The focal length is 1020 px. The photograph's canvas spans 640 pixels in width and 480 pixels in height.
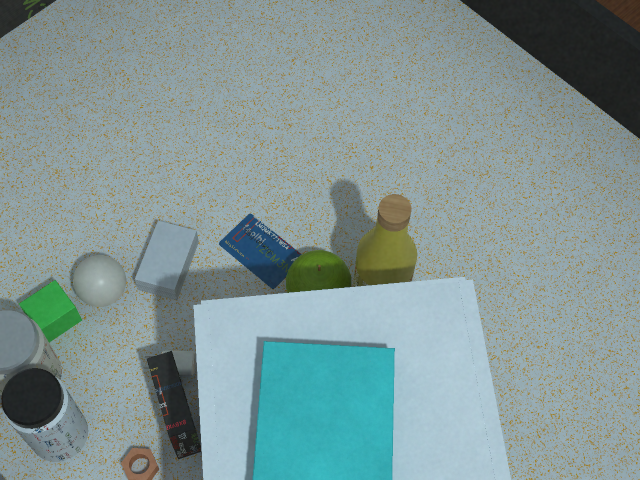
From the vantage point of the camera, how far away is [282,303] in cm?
85.6

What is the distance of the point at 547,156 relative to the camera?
4.023ft

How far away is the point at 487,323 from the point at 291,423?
1.332ft

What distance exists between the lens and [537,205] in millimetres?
1196

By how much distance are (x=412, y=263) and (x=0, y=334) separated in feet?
1.336

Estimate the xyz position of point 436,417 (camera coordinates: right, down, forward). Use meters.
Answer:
(0.093, 0.142, 0.814)

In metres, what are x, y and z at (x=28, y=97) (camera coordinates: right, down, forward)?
(-0.357, -0.175, 1.250)

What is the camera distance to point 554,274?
115.6 cm

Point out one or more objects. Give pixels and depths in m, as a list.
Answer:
- ball [99, 281]: 1.083 m
- box [174, 405]: 0.993 m

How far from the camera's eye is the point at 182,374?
108.5 centimetres

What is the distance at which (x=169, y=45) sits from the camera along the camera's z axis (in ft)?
4.232

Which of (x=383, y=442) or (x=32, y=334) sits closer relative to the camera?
(x=383, y=442)

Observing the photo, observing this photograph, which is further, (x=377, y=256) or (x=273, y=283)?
(x=273, y=283)

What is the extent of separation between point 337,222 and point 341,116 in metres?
0.146

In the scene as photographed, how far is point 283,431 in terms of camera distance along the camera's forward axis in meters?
0.778

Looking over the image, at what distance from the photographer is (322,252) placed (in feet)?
3.603

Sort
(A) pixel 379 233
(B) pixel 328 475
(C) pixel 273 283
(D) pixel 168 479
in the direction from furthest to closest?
(C) pixel 273 283 → (D) pixel 168 479 → (A) pixel 379 233 → (B) pixel 328 475

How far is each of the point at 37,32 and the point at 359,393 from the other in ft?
2.433
